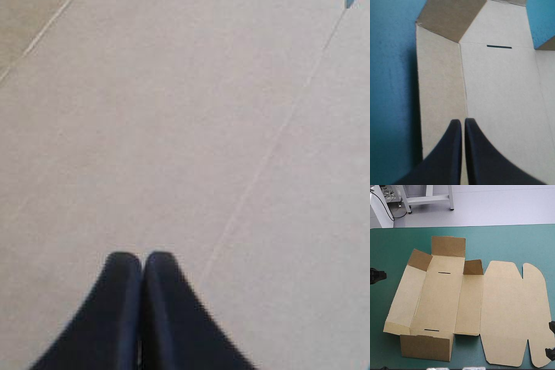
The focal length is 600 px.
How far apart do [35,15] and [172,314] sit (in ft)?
1.24

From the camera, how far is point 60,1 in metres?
0.44

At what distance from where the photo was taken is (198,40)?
435 mm

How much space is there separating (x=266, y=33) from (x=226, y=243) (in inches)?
6.44

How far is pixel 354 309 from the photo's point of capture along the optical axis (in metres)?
0.36

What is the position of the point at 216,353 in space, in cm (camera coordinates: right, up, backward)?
(0.4, -2.3, -8.6)

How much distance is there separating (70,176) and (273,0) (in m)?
0.20

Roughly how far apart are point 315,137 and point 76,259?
6.90 inches

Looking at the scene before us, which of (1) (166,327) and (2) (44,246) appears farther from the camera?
(2) (44,246)

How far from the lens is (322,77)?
42.6 centimetres

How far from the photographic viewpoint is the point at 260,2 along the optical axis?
0.45m

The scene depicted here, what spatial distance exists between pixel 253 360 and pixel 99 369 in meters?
0.28

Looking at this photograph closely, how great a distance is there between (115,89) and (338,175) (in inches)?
6.25

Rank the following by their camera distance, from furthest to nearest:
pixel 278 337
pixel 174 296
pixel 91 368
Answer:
pixel 278 337
pixel 174 296
pixel 91 368

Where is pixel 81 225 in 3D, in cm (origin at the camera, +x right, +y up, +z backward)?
(-6.5, -2.5, -37.4)

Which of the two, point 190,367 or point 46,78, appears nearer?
point 190,367

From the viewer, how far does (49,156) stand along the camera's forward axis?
0.39 meters

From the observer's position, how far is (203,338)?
0.292ft

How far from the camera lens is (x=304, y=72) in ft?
1.40

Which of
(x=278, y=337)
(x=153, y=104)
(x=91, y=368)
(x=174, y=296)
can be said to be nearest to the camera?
(x=91, y=368)

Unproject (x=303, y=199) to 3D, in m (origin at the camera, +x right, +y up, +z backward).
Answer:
(0.074, -0.009, -0.389)

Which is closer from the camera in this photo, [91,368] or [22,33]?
[91,368]

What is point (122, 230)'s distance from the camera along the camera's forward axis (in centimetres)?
37.5
